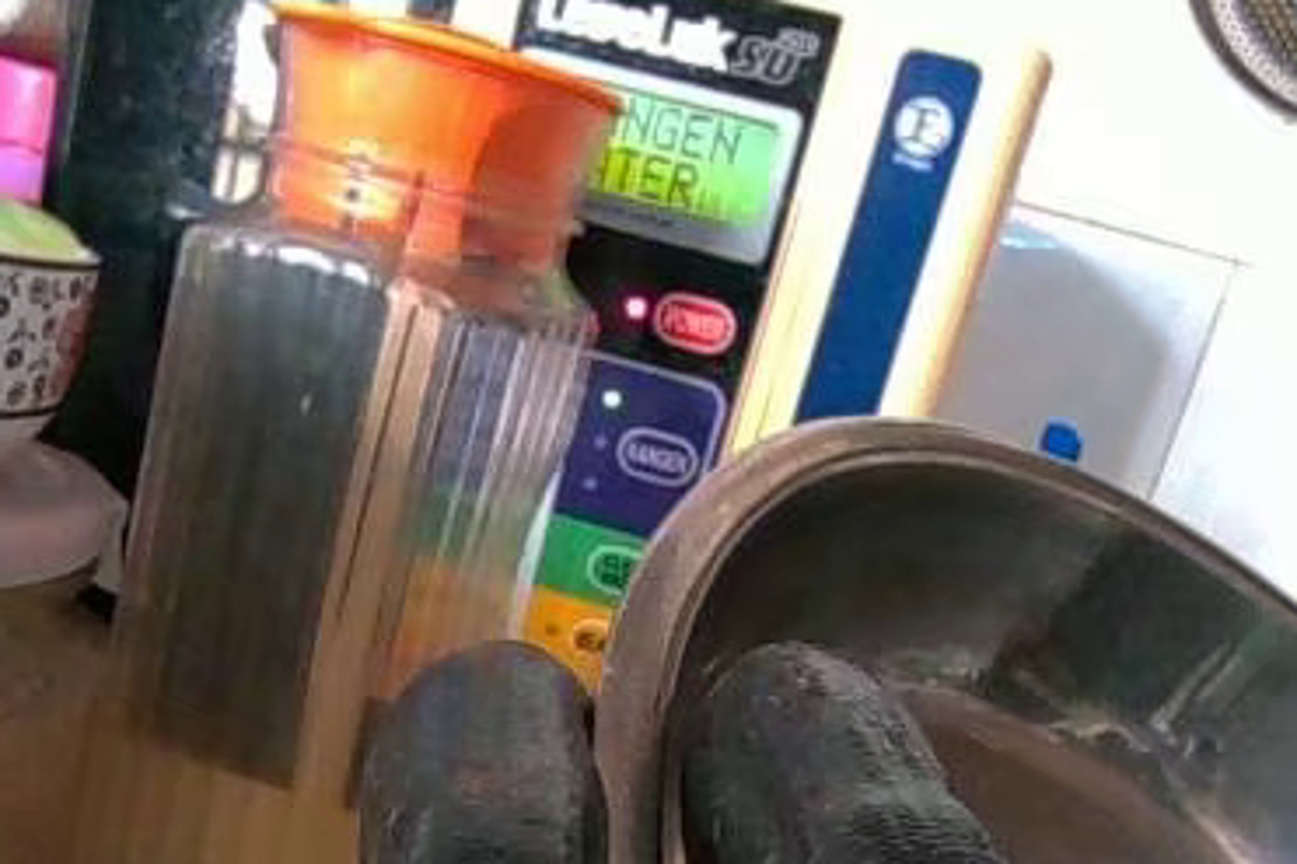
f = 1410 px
> Planning a pinch grasp on the orange lid at (480, 134): how wide is it (inches)?
Around 1.4 inches.
> How long does the orange lid at (480, 134) measure from end to end (inches)?
Around 2.3 inches.
